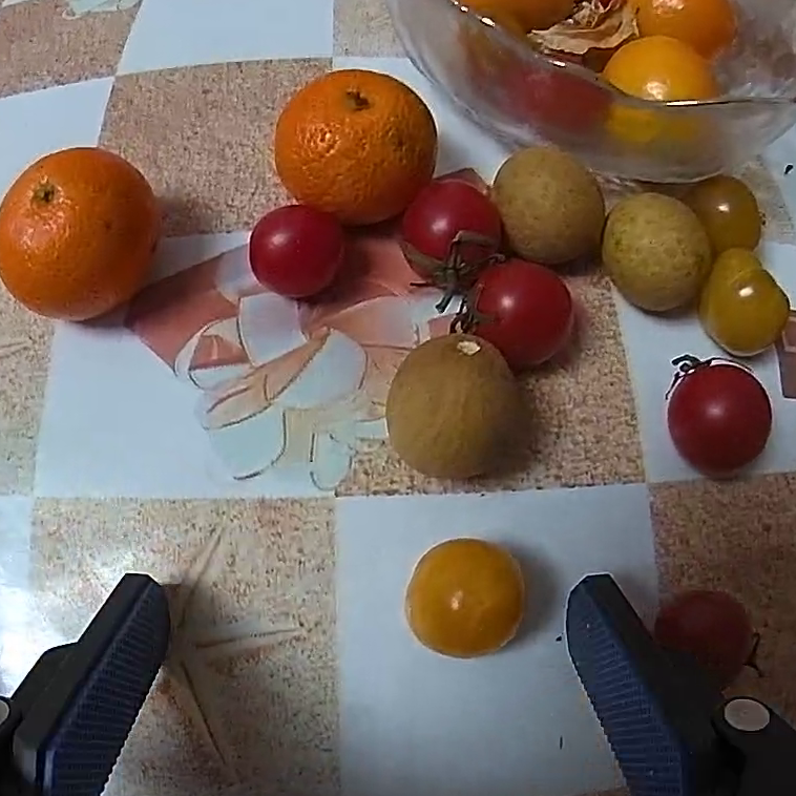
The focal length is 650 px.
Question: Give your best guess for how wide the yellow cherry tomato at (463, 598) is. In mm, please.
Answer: The span of the yellow cherry tomato at (463, 598) from edge to edge is 21 mm.

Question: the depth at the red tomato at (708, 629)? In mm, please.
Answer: Seen from the camera, the red tomato at (708, 629) lies at a depth of 104 mm.

